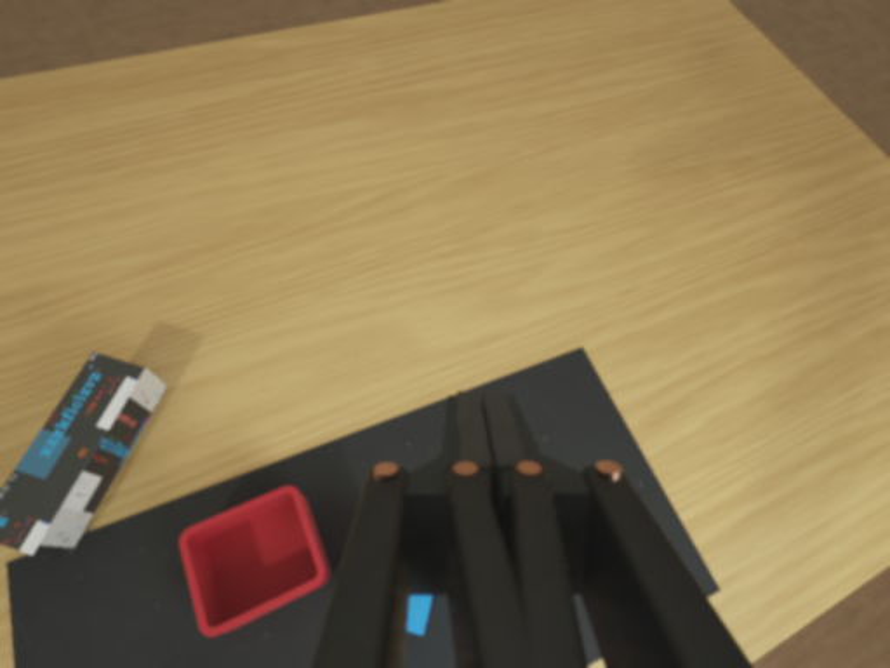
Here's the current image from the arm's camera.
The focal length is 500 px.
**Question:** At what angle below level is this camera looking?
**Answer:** Approximately 64 deg.

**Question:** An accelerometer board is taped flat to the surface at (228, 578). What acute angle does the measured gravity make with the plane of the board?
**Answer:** Approximately 90 deg.

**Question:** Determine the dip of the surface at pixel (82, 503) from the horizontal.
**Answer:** Approximately 90 deg.

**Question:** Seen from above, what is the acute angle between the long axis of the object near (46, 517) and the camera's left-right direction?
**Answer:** Approximately 74 deg.

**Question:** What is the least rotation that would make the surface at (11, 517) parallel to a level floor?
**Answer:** Approximately 0 deg.

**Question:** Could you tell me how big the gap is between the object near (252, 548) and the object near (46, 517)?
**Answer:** Approximately 9.9 centimetres.

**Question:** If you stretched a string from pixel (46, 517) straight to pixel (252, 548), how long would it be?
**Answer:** Approximately 16.2 centimetres.

